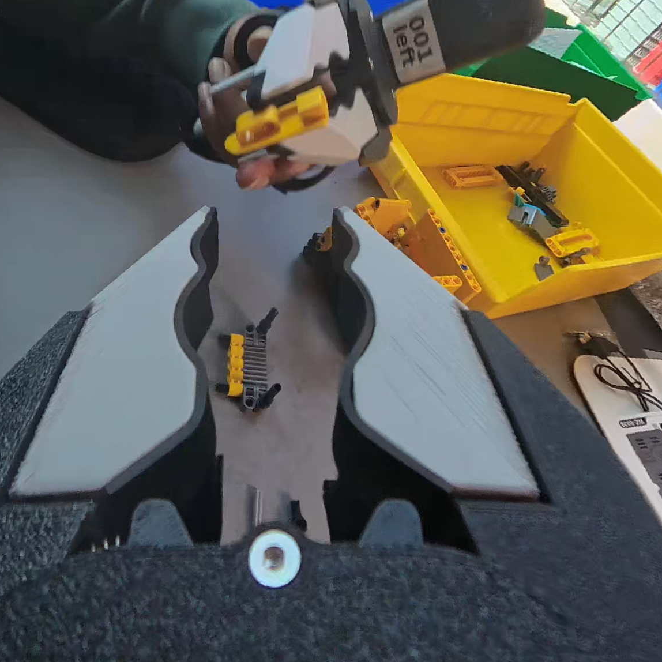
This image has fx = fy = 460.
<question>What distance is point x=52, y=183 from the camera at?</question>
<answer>~11.1 in</answer>
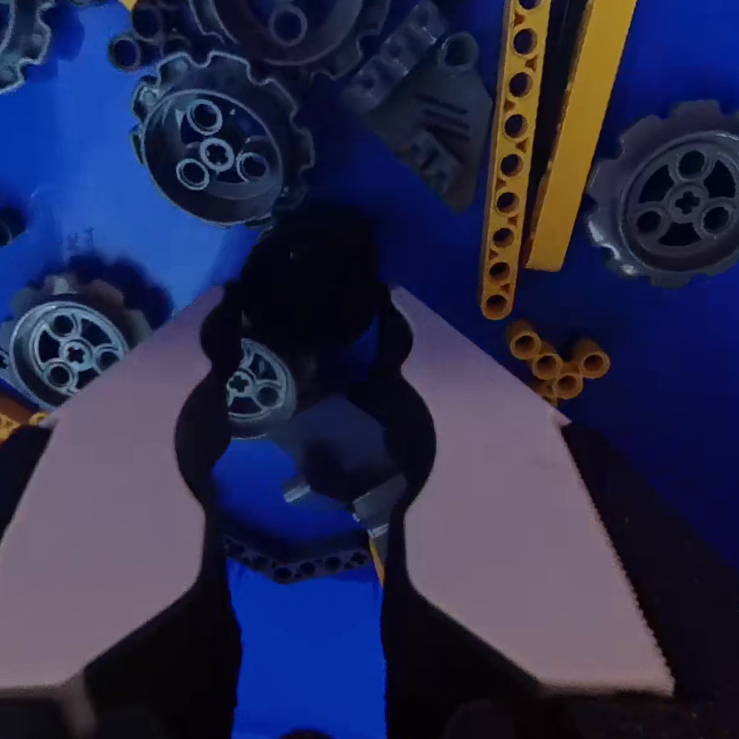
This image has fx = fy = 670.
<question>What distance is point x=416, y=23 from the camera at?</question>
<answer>~5.2 in</answer>
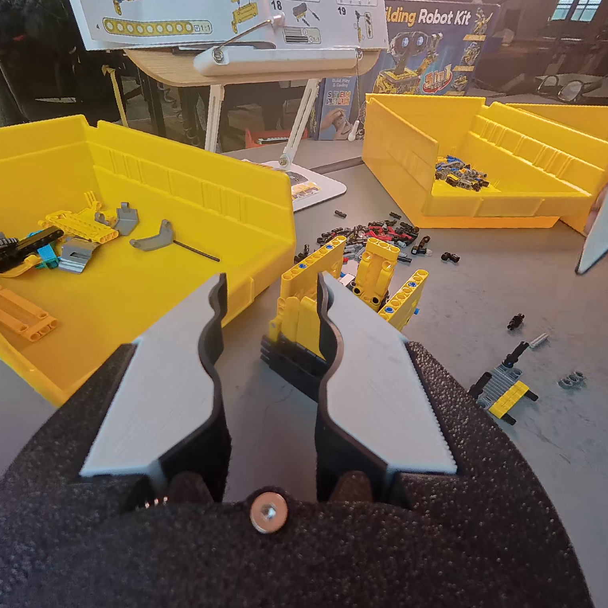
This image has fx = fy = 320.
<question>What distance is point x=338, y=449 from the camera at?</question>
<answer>~2.8 in</answer>
